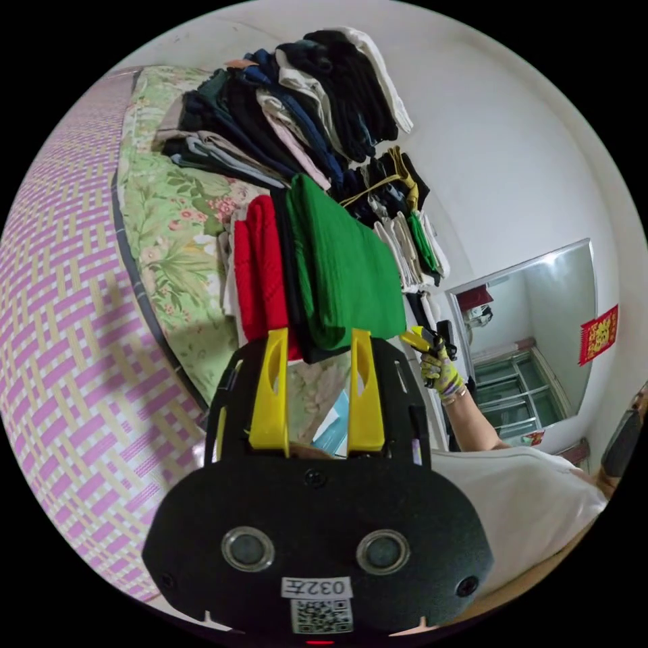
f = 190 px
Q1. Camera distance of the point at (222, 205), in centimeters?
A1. 28.3

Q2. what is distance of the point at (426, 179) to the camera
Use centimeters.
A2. 105.2

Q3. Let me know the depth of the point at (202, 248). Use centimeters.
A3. 23.8

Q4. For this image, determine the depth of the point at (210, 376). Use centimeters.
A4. 22.1

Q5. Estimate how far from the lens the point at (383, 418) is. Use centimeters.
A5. 7.0

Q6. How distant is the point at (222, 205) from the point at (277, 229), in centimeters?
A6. 18.8

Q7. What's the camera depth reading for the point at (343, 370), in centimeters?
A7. 45.2

